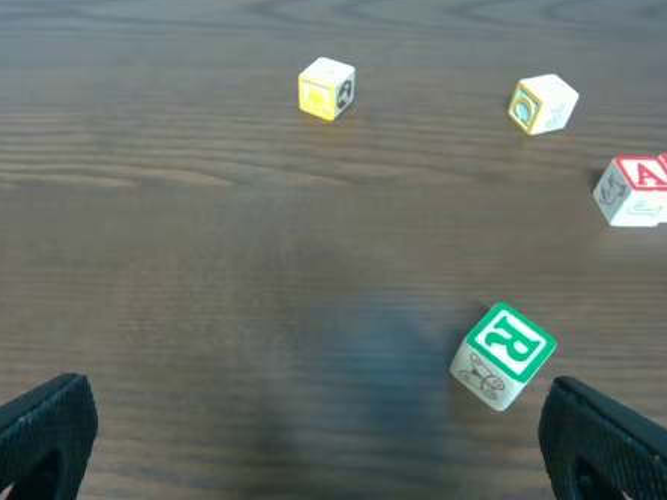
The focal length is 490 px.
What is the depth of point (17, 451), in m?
0.072
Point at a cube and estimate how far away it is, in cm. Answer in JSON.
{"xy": [328, 79], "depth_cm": 34.2}
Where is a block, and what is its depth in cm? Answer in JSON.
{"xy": [506, 350], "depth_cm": 20.6}
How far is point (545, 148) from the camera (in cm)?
34.2
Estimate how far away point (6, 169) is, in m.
0.319
